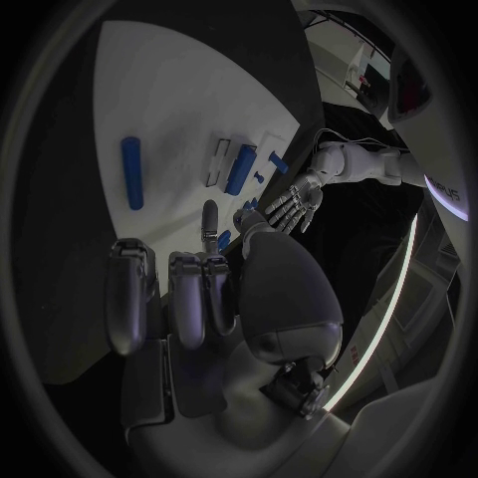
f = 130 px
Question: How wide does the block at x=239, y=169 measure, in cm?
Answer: ~2.5 centimetres

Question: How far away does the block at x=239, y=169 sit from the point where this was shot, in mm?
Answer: ~178 millimetres

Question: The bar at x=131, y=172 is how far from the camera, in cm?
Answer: ~7.9 centimetres

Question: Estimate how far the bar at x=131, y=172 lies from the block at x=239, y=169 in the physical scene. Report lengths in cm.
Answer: ~13.5 centimetres

